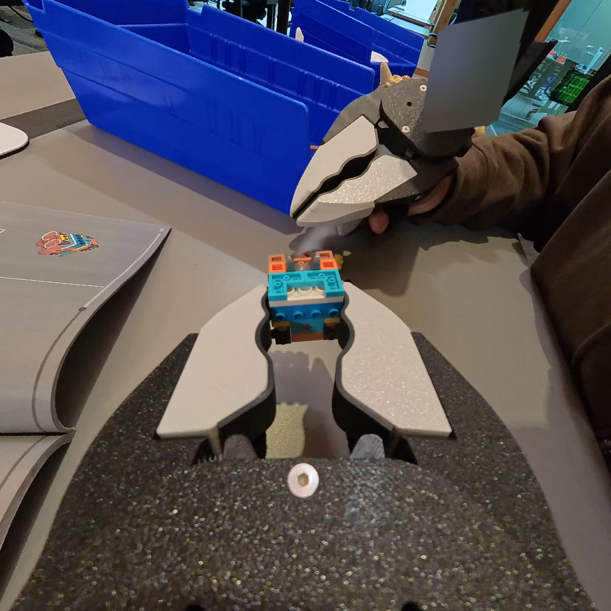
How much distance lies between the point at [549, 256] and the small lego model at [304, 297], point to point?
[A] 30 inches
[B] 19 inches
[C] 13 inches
C
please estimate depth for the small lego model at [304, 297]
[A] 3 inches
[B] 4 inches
B
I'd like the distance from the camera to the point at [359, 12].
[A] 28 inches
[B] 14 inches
A
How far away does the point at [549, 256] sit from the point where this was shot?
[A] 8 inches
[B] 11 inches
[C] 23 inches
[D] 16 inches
B
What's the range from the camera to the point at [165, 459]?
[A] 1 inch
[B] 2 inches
B
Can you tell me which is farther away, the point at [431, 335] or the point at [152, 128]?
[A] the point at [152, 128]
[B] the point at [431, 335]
A
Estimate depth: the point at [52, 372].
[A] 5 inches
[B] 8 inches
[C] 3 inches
A
